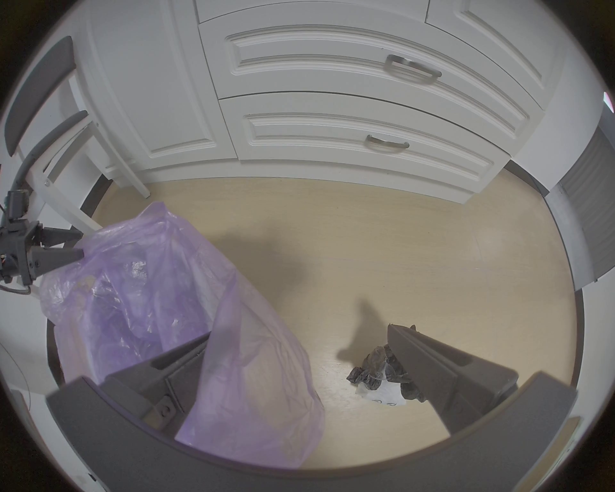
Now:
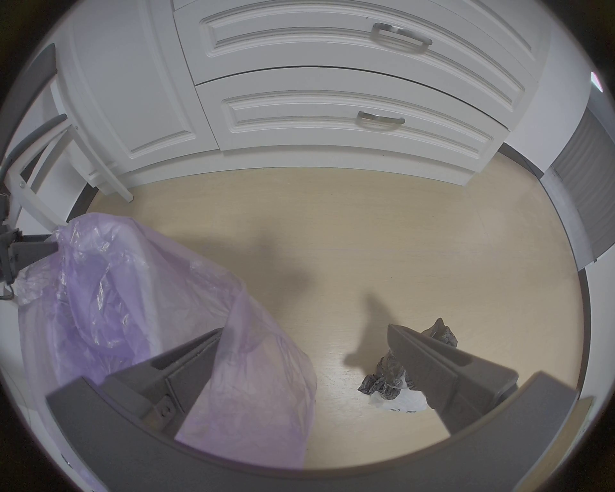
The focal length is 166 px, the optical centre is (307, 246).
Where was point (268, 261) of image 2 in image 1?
[277, 264]
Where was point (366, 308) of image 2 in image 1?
[359, 311]
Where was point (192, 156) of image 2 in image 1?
[210, 161]
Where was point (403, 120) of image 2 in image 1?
[407, 145]
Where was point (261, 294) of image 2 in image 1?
[270, 293]
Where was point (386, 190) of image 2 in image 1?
[387, 206]
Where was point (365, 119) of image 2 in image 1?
[372, 143]
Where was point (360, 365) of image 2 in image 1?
[351, 360]
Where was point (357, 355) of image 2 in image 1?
[349, 351]
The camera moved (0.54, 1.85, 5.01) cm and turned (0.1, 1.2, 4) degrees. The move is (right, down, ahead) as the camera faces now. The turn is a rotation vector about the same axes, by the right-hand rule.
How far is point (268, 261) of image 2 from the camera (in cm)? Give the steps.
Same point in image 1: (277, 264)
Lens distortion: small
Without the rotation = (277, 264) rotated by (-0.1, -1.2, -4) degrees = (275, 267)
Shift in x = 275 - 268 = 7 px, too small to triangulate
Depth by eye ≈ 33.3 cm
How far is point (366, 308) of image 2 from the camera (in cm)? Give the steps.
Same point in image 1: (359, 311)
Lens distortion: small
Without the rotation = (359, 311) rotated by (-0.1, -1.2, -4) degrees = (360, 307)
Shift in x = 360 - 366 = -6 px, too small to triangulate
Depth by eye ≈ 29.0 cm
